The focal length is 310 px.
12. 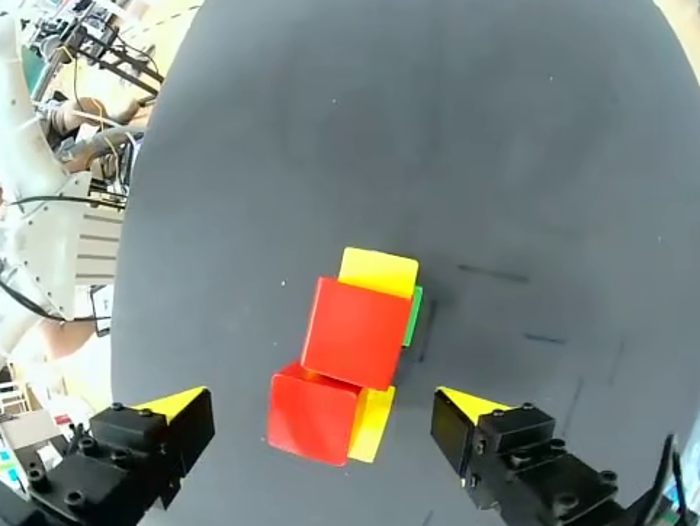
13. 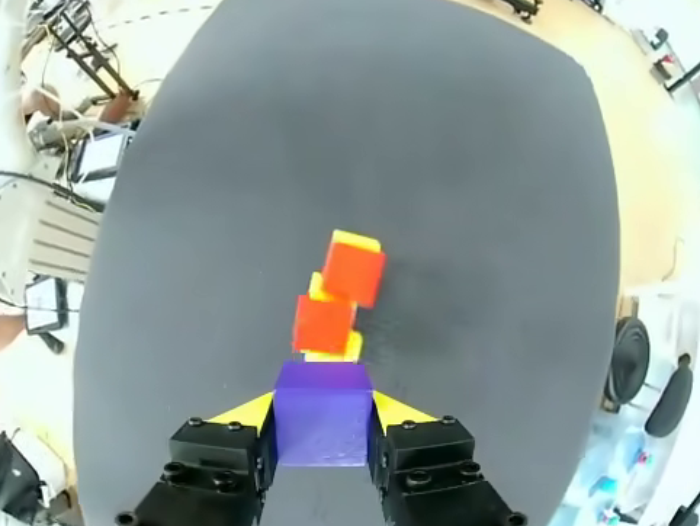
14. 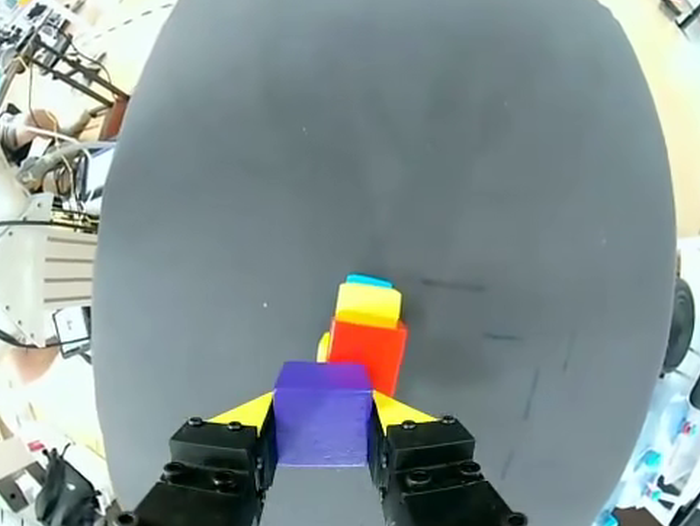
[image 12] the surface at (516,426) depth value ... 6 cm
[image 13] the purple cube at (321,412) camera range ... 9 cm
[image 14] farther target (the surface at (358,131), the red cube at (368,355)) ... The surface at (358,131)
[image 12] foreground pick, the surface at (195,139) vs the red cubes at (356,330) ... The red cubes at (356,330)
